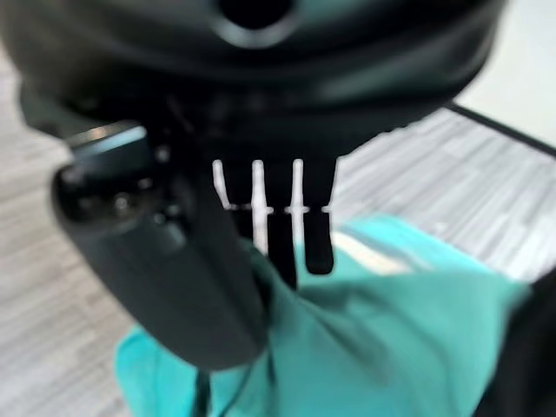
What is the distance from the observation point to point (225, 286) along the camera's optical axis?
0.237 feet

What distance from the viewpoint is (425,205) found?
102.1cm

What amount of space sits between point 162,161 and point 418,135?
5.135 ft

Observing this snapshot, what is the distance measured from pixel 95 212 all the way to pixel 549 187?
1.717m

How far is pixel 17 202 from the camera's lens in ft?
2.765

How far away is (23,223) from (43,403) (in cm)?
54.6

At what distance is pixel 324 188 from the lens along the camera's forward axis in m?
0.129

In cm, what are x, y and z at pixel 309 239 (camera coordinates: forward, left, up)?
(13.7, -1.7, -1.2)

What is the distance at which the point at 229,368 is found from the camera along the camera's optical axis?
9.3 cm

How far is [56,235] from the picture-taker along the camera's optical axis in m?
0.764

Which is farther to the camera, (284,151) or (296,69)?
(284,151)

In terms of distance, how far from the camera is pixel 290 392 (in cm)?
12.1

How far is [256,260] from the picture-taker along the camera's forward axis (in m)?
0.111

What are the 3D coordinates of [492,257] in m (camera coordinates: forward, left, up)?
(0.893, -0.733, -0.137)

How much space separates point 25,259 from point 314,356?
2.987 feet

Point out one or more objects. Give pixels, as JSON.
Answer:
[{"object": "teal garment", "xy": [391, 330]}]

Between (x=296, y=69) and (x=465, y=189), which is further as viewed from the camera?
(x=465, y=189)

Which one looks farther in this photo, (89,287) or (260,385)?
(89,287)
